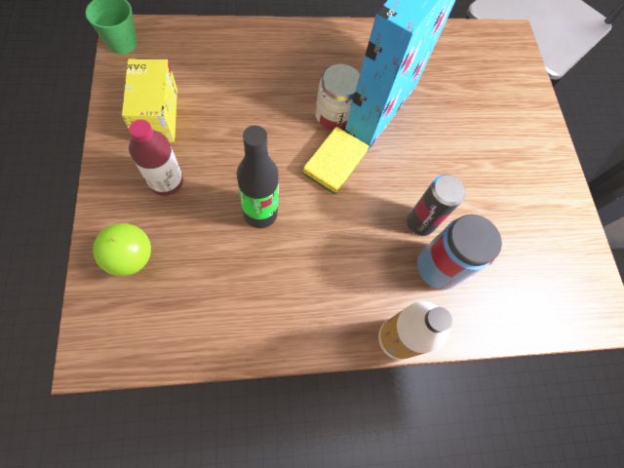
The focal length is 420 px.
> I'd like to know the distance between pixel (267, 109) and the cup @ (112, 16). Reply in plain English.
352mm or so.
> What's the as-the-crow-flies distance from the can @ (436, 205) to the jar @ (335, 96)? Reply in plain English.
Roughly 256mm in a straight line.
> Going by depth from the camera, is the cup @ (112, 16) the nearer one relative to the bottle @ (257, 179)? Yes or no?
no
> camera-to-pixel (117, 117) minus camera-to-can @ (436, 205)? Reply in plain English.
Estimated 143mm.
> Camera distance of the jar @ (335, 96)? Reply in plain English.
The camera is 714mm from the jar @ (335, 96).
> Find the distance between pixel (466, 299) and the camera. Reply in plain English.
Close to 704mm.
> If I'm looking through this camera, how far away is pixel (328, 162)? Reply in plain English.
It's about 749mm away.
